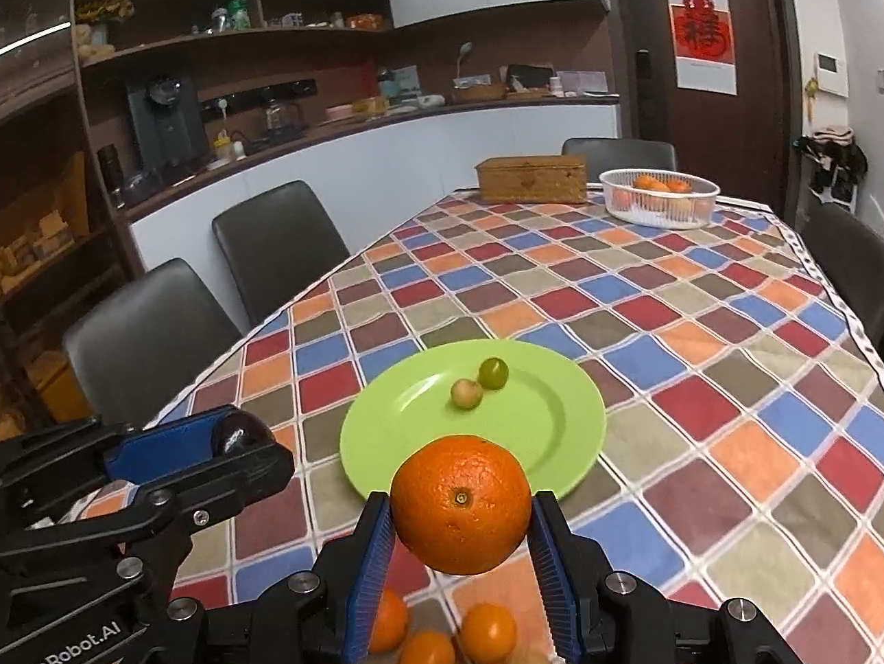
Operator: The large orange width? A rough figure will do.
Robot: 4 cm, roughly.
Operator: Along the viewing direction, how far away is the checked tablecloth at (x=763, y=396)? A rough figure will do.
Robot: Its depth is about 33 cm.
